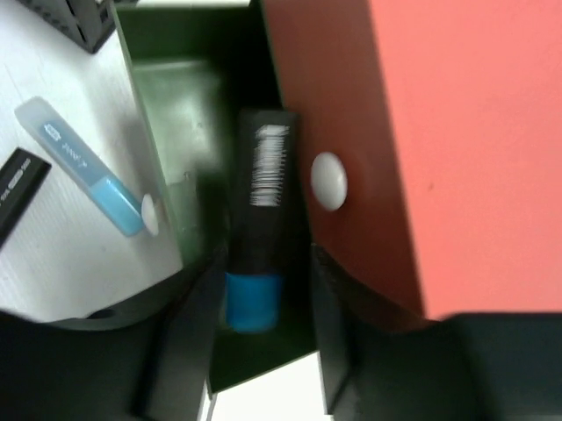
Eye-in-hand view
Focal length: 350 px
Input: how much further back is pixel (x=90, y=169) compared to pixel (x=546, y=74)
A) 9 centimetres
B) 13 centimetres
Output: B
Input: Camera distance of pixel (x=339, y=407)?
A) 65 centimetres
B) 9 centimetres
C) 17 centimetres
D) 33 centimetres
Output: B
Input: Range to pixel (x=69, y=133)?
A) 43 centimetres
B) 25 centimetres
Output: B
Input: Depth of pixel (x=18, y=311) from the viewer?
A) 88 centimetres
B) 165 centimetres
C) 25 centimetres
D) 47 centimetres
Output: C
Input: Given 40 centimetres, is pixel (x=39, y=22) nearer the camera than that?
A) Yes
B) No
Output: A
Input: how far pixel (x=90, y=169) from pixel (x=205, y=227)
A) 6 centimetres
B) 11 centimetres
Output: B
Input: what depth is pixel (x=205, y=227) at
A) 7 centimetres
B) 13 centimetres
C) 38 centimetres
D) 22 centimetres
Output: D
